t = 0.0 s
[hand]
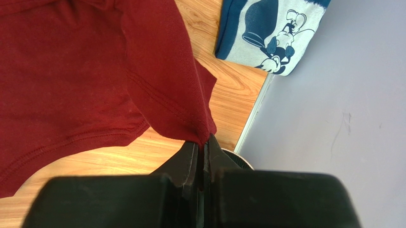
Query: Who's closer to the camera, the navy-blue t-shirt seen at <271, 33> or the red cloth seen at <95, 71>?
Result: red cloth
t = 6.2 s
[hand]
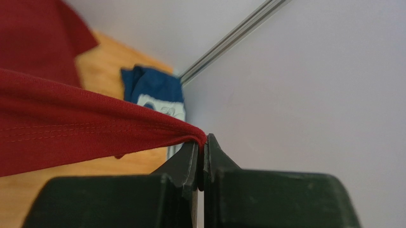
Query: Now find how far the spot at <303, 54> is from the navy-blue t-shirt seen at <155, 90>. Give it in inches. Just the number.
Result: 16
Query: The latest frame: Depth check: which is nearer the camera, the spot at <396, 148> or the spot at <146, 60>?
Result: spot at <396, 148>
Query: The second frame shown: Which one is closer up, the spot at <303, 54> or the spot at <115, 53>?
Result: spot at <303, 54>
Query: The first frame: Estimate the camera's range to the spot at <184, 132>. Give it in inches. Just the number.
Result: 6
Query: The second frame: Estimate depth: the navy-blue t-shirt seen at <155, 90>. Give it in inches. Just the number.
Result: 24
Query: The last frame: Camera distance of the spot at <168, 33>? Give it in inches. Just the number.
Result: 25
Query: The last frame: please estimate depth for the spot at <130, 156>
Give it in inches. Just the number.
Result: 21
